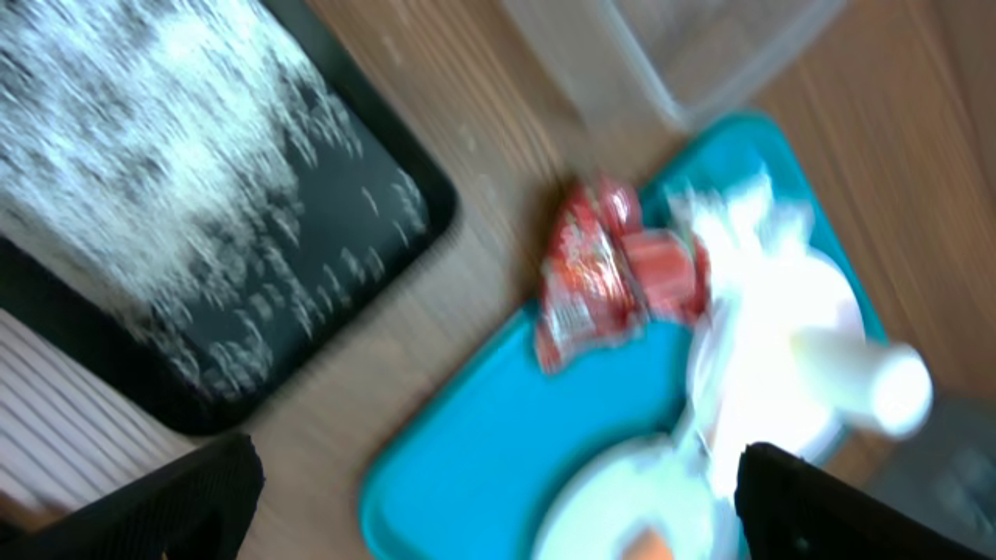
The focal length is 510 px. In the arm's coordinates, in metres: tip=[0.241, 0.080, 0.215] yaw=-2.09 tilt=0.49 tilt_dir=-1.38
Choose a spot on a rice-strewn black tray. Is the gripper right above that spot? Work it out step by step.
Rice-strewn black tray: pixel (378, 196)
Going straight down, the gripper lands at: (357, 285)
Offset right in the picture ≈ 0.013 m
Offset up in the picture ≈ 0.051 m
Picture right, in the arm's axes = (cos(yaw), sin(yaw)) = (cos(-2.09), sin(-2.09)) = (-0.496, -0.868)
Picture up, in the arm's axes = (-sin(yaw), cos(yaw)) = (0.868, -0.496)
Move = offset right * picture right + offset up * picture up = 0.013 * (-0.496, -0.868) + 0.051 * (0.868, -0.496) = (0.038, -0.037) m
New position = tip + move = (0.241, 0.080) + (0.038, -0.037) = (0.279, 0.043) m
Length of the move = sqrt(0.038^2 + (-0.037)^2) = 0.053 m
Lined up (within 0.02 m)? 0.053 >= 0.02, so no
